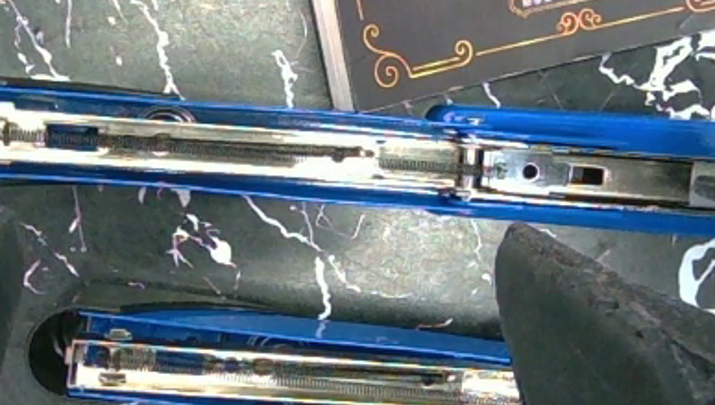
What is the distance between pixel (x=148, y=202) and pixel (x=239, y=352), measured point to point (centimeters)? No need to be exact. I'd say 5 centimeters.
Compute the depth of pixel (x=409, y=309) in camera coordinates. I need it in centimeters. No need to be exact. Around 25 centimeters.
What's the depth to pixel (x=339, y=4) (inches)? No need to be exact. I'd estimate 8 inches.
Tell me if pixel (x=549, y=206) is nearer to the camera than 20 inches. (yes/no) Yes
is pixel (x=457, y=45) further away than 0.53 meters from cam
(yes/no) No
